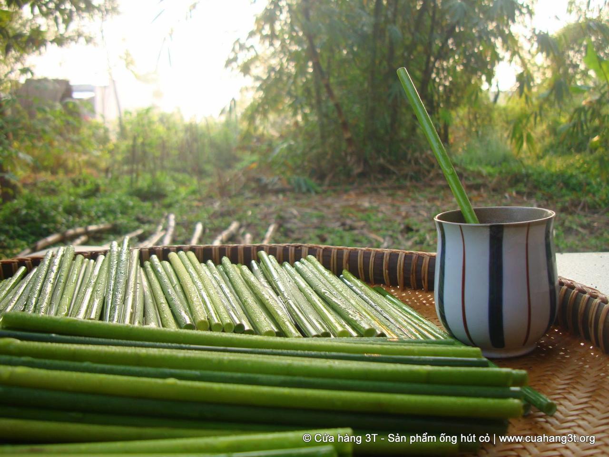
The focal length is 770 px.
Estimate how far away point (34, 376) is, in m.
0.331
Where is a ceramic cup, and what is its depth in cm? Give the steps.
Position in the image: (496, 278)
Edges: (494, 206), (500, 356)
Apparent size = √((500 − 494)² + (356 − 206)²) = 150 px
Real size ≈ 8.3 cm
Depth = focal length × real size ÷ apparent size = 770 × 8.3 ÷ 150 = 42.6 cm
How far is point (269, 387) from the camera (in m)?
0.340
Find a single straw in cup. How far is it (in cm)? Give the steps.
Position in the image: (437, 147)
Edges: (400, 68), (473, 223)
Apparent size = √((473 − 400)² + (223 − 68)²) = 171 px
Real size ≈ 9.8 cm
Depth = focal length × real size ÷ apparent size = 770 × 9.8 ÷ 171 = 44.1 cm
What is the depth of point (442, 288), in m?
0.441
